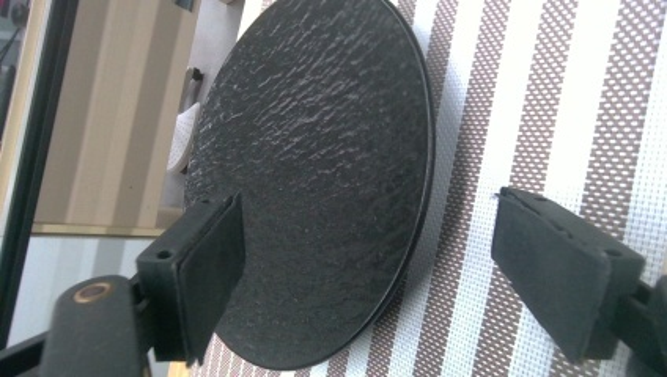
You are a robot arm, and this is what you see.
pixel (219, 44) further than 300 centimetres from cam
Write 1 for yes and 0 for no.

0

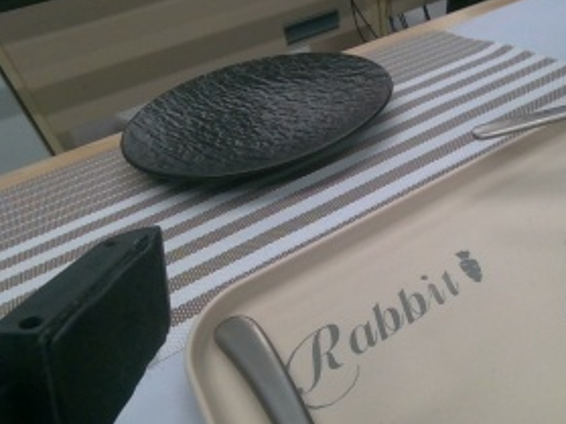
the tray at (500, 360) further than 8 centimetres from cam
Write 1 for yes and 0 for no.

1

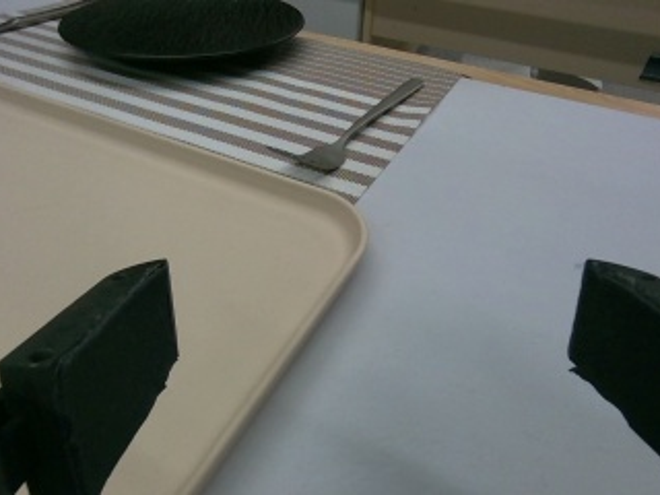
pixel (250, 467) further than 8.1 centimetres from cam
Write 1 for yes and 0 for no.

1

